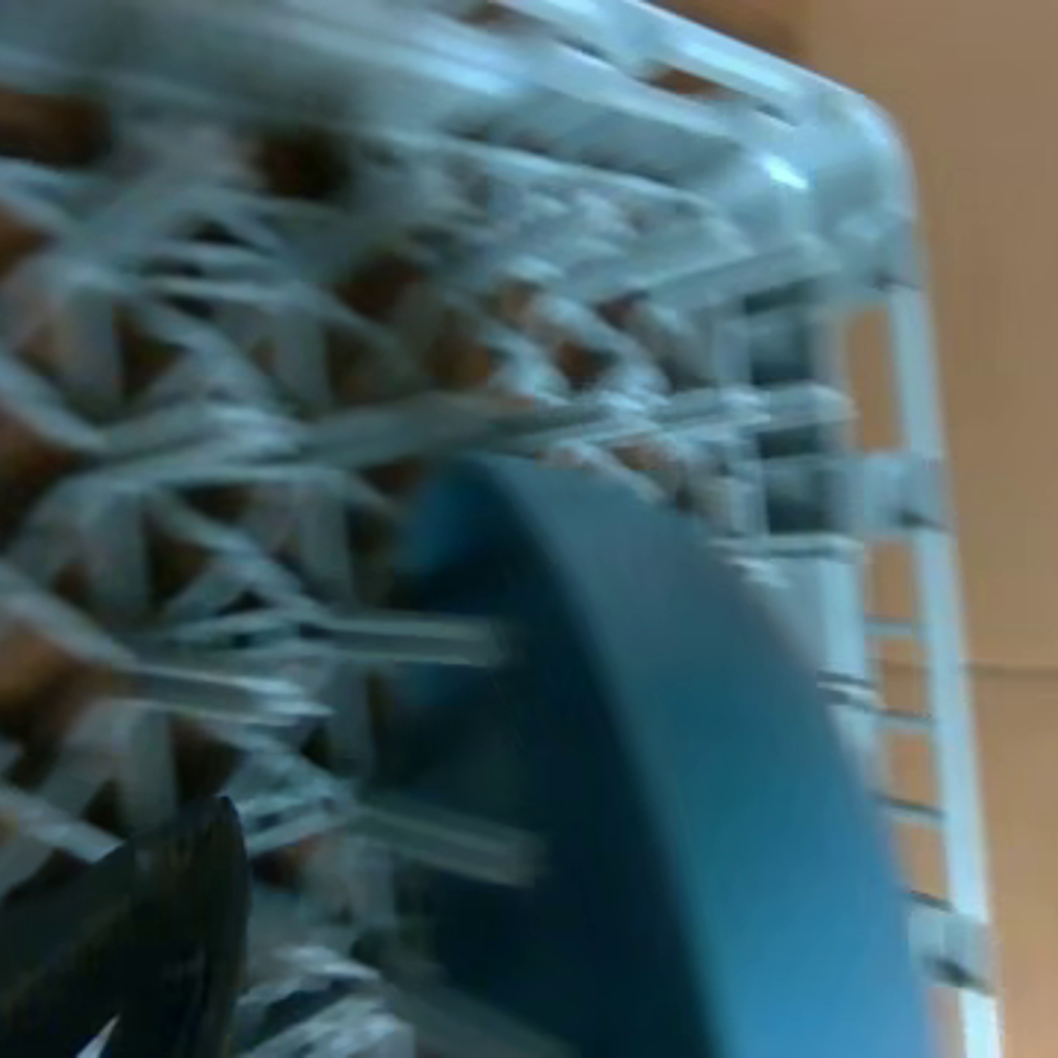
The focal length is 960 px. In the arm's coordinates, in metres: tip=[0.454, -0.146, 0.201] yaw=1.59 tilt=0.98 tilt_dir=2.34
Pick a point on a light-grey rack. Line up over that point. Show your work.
Light-grey rack: at (86, 383)
Where the gripper would land: (664, 873)
Offset right in the picture ≈ -0.005 m
Offset up in the picture ≈ 0.091 m
Picture right, in the arm's axes = (cos(yaw), sin(yaw)) = (cos(1.59), sin(1.59)) = (-0.019, 1.000)
Picture up, in the arm's axes = (-sin(yaw), cos(yaw)) = (-1.000, -0.019)
Move = offset right * picture right + offset up * picture up = -0.005 * (-0.019, 1.000) + 0.091 * (-1.000, -0.019) = (-0.091, -0.007) m
New position = tip + move = (0.454, -0.146) + (-0.091, -0.007) = (0.363, -0.153) m
Length of the move = sqrt((-0.091)^2 + (-0.007)^2) = 0.091 m
Lined up already (within 0.02 m)? 0.091 >= 0.02, so no
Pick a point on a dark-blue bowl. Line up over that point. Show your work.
Dark-blue bowl: at (677, 677)
Where the gripper would land: (664, 873)
Offset right in the picture ≈ 0.033 m
Offset up in the picture ≈ 0.019 m
Picture right, in the arm's axes = (cos(yaw), sin(yaw)) = (cos(1.59), sin(1.59)) = (-0.019, 1.000)
Picture up, in the arm's axes = (-sin(yaw), cos(yaw)) = (-1.000, -0.019)
Move = offset right * picture right + offset up * picture up = 0.033 * (-0.019, 1.000) + 0.019 * (-1.000, -0.019) = (-0.020, 0.033) m
New position = tip + move = (0.454, -0.146) + (-0.020, 0.033) = (0.434, -0.113) m
Length of the move = sqrt((-0.020)^2 + 0.033^2) = 0.039 m
Lined up already (within 0.02 m)? 0.039 >= 0.02, so no
